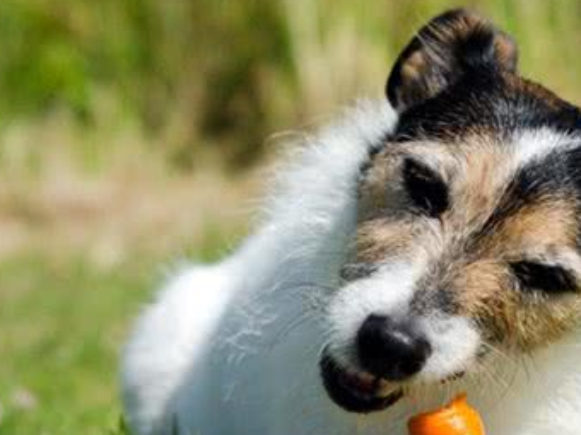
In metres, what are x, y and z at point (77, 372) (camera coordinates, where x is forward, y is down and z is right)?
(9.00, 1.01, -1.38)

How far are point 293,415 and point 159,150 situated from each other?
921cm

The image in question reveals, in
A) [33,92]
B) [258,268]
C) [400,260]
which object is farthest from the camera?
[33,92]

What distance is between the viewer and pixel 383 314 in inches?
147

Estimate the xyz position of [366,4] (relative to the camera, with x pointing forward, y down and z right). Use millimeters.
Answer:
(12013, -1863, 663)

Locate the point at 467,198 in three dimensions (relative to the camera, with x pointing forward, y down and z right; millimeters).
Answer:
(4049, -56, 522)

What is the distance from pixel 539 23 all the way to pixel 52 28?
4661mm

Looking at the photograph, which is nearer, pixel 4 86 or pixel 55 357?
pixel 55 357

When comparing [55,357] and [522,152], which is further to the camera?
[55,357]

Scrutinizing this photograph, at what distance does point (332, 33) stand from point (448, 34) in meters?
7.61

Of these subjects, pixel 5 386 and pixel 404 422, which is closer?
pixel 404 422

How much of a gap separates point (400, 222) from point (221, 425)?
55.6 inches

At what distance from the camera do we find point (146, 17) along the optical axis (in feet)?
43.4

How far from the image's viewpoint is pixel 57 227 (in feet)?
41.9

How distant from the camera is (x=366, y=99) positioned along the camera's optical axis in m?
5.22

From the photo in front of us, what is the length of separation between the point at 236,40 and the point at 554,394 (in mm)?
9170

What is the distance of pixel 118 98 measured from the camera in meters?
13.3

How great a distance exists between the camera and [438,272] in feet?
12.7

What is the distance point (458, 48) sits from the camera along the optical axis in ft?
15.2

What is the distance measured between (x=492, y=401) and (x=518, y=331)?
14.0 inches

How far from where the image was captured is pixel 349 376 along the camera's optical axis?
391cm

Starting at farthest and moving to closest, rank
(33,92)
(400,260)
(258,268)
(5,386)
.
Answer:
1. (33,92)
2. (5,386)
3. (258,268)
4. (400,260)

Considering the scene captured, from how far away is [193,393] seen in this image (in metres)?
5.43
